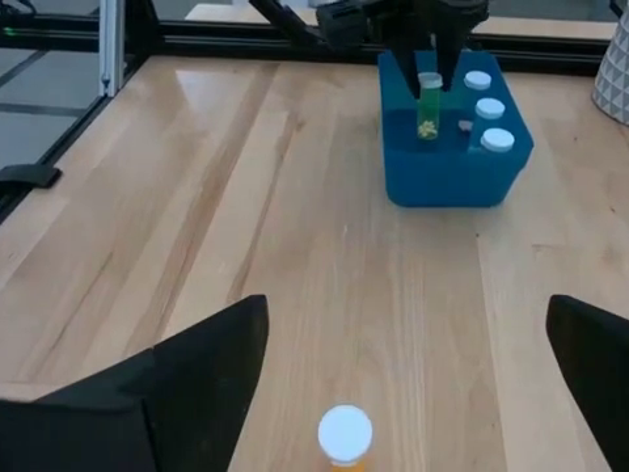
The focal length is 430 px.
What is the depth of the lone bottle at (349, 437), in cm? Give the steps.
True size ≈ 2.5 cm
Opposite edges: (317, 437), (371, 437)
Size in pixels = 371 - 317 = 54 px
Depth = focal length · true size / size in pixels = 430 · 2.5 / 54 = 19.9 cm
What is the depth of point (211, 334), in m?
0.080
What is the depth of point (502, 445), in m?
0.255
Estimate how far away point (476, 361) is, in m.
0.291
